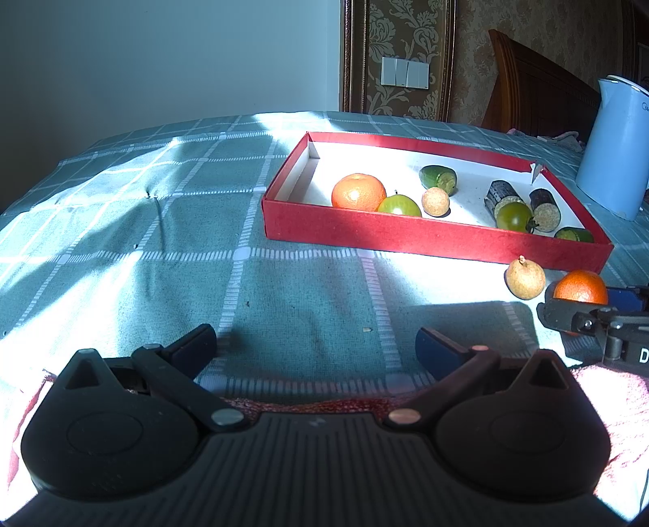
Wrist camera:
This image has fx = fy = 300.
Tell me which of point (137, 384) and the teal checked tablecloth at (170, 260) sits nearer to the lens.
point (137, 384)
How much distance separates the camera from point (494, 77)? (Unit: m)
I'd estimate 0.890 m.
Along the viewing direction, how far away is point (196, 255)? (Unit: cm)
I'd estimate 21.2 cm.
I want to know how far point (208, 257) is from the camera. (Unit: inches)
That's 8.3 in.
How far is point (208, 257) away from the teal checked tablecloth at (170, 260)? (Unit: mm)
Somewhere around 29 mm.
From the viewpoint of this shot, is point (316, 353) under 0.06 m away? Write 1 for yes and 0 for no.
0
